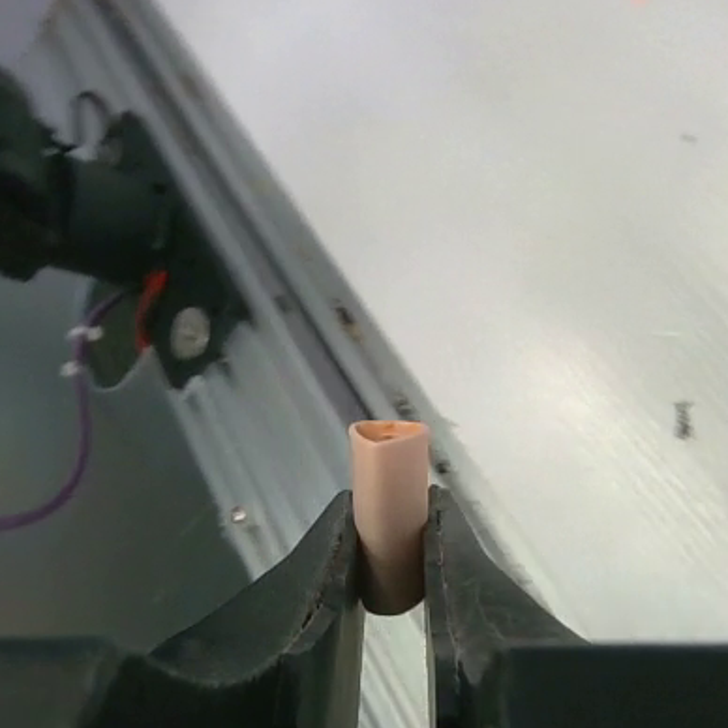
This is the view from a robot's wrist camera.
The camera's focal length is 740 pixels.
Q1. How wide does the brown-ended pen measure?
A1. 12 millimetres

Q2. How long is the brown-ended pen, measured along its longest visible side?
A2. 33 millimetres

